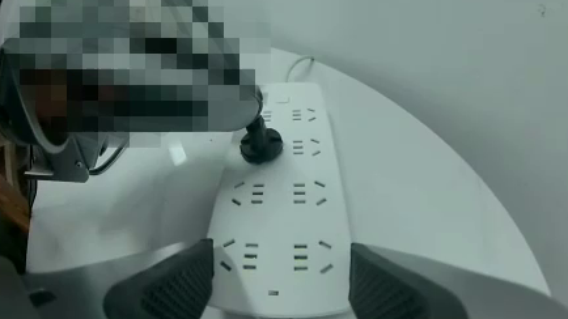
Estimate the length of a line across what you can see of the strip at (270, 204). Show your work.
Real span ≈ 8.0 cm
Endpoints: (213, 208), (344, 200)
Apparent span = √((344 - 213)² + (208 - 200)²) = 131 px
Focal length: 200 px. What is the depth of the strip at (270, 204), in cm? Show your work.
Depth = focal length · real span / apparent span = 200 · 8.0 / 131 = 12.2 cm
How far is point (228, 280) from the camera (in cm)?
9.2
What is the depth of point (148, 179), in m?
0.198
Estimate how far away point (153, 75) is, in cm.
8.2
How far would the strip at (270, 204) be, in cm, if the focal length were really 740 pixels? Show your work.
Depth = focal length · real span / apparent span = 740 · 8.0 / 131 = 45.2 cm
